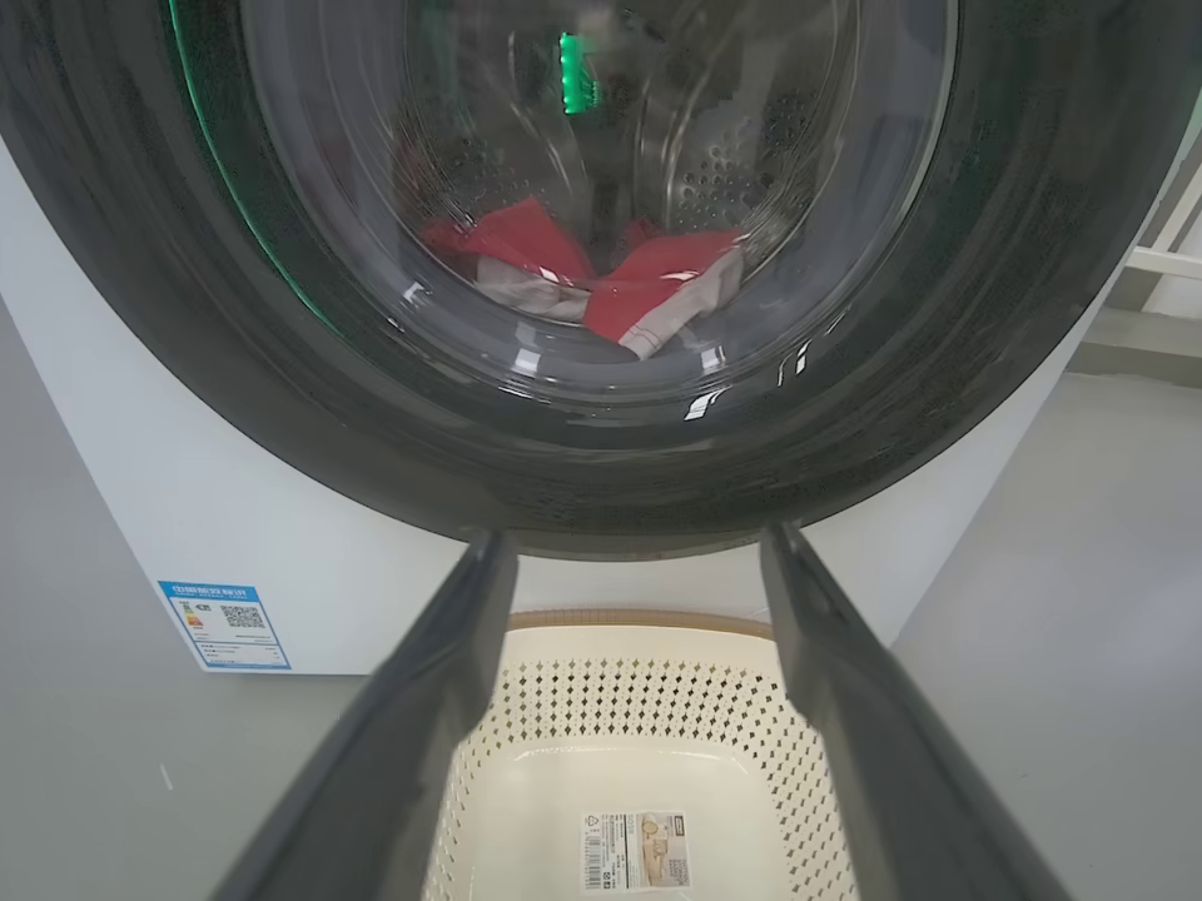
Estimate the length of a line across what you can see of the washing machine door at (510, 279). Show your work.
Physical span ≈ 48.1 cm
Edge pixels: (90, 279), (1108, 279)
Span in pixels = 1108 - 90 = 1018 px
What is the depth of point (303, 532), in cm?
42.1
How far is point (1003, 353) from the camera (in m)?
0.32
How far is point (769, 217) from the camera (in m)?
0.38
